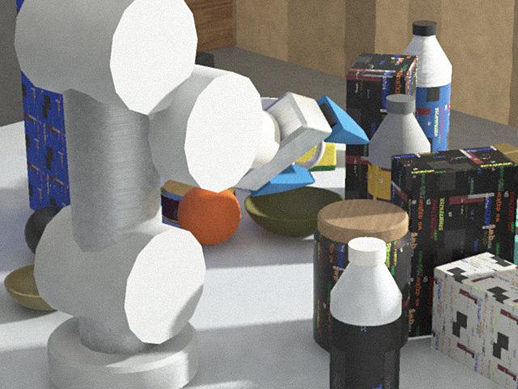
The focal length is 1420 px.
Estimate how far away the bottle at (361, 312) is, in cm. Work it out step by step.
Physical span ≈ 5.7 cm
Opposite edges: (330, 312), (400, 313)
Span in pixels = √((400 − 330)² + (313 − 312)²) = 70 px
Depth = focal length × physical span ÷ span in pixels = 1420 × 5.7 ÷ 70 = 115.6 cm
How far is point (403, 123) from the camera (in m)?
1.46
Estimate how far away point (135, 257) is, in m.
1.15
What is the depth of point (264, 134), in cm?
127.0
